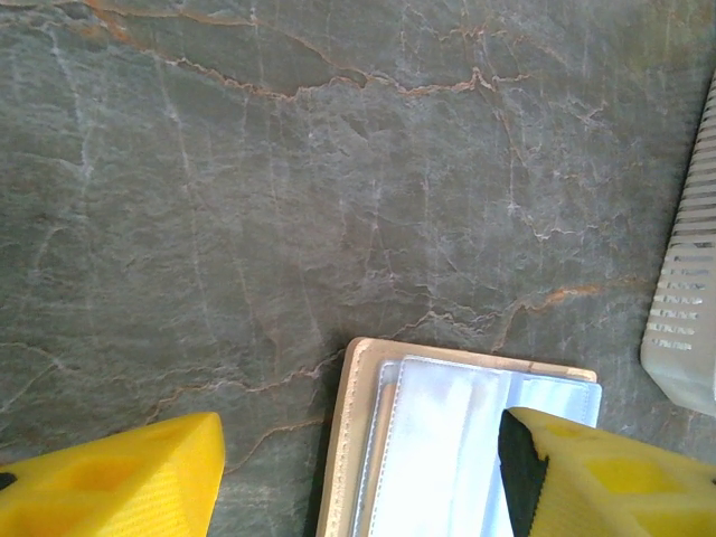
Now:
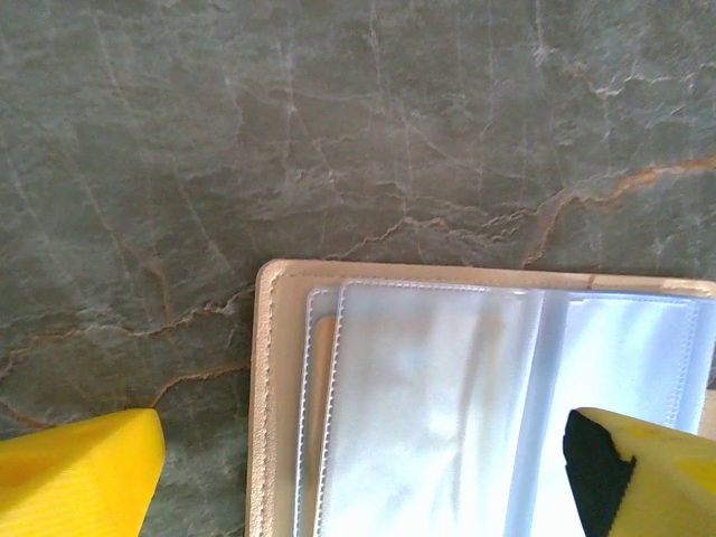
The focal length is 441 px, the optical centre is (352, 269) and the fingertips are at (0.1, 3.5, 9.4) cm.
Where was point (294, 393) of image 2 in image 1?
[361, 443]
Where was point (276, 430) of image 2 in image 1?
[346, 474]
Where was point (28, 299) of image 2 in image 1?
[182, 355]
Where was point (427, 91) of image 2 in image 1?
[451, 224]
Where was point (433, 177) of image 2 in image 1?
[448, 284]
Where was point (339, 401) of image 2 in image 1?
[391, 451]
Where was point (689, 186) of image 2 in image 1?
[580, 303]
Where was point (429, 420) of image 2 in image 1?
[442, 467]
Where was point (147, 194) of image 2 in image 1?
[278, 278]
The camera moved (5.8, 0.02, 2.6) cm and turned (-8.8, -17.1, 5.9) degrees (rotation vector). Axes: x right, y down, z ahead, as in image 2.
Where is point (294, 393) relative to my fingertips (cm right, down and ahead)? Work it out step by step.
Match in image 1: (361, 443)
Lens distortion: small
With the camera's turn undone = (361, 443) rotated by (8.8, 17.1, -5.9) degrees = (509, 367)
Shift in x = 509 - 294 = 215 px
Pixels from centre = 509 - 352 = 157 px
Depth = (focal length * move right - pixels from centre * move ahead) / shift = (441 * 5.8 - 157 * 2.6) / 215 = (2557.8 - 408.2) / 215 = 2149.6 / 215 = 10.0 cm
Right of the camera = (x - centre x) * depth / focal length = (294 - 352) * 10.0 / 441 = -1.3 cm
Down from the camera = (y - centre y) * depth / focal length = (393 - 269) * 10.0 / 441 = 2.8 cm
Offset = (right, down, depth) - fingertips = (-1.3, 2.8, 10.0) - (0.1, 3.5, 9.4) = (-1.4, -0.7, 0.6) cm
If I closed now, would that point be between the fingertips? maybe
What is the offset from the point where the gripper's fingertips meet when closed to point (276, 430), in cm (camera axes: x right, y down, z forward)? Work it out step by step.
Match in image 1: (346, 474)
Lens distortion: small
With the camera's turn undone = (346, 474) rotated by (8.8, 17.1, -5.9) degrees = (495, 397)
Shift in x = 495 - 276 = 219 px
Pixels from centre = 495 - 352 = 143 px
Depth = (focal length * move right - pixels from centre * move ahead) / shift = (441 * 5.8 - 143 * 2.6) / 219 = (2557.8 - 371.8) / 219 = 2186 / 219 = 10.0 cm
Right of the camera = (x - centre x) * depth / focal length = (276 - 352) * 10.0 / 441 = -1.7 cm
Down from the camera = (y - centre y) * depth / focal length = (430 - 269) * 10.0 / 441 = 3.7 cm
Offset = (right, down, depth) - fingertips = (-1.7, 3.7, 10.0) - (0.1, 3.5, 9.4) = (-1.8, 0.2, 0.6) cm
If I closed now, would that point be between the fingertips? yes
